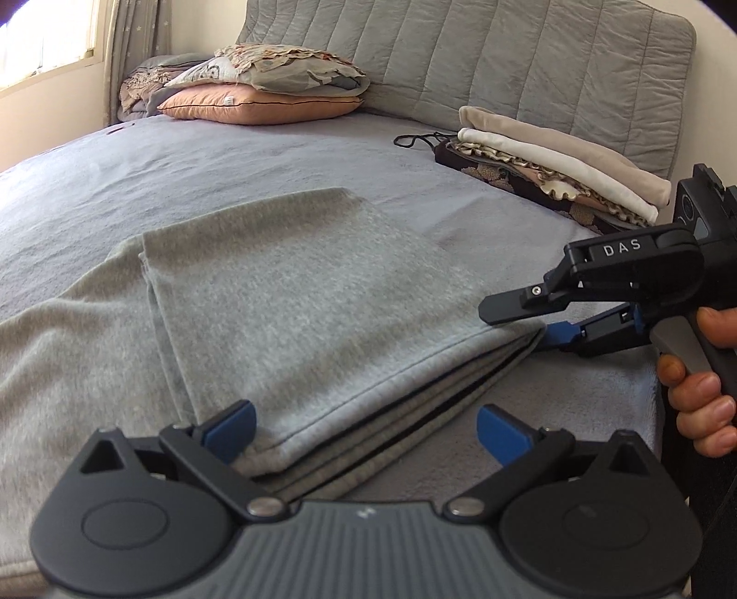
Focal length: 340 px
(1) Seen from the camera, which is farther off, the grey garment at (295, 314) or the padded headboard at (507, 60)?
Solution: The padded headboard is further away.
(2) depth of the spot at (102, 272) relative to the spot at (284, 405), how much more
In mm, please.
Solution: That's about 56 mm.
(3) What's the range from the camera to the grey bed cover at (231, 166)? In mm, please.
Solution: Depth: 453 mm.
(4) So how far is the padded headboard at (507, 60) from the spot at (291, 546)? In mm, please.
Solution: Estimated: 983 mm.
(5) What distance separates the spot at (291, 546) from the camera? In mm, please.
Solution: Looks like 50 mm.
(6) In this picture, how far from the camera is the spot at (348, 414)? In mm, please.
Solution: Close to 146 mm.
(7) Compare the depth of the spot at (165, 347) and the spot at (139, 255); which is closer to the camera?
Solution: The spot at (165, 347) is closest.
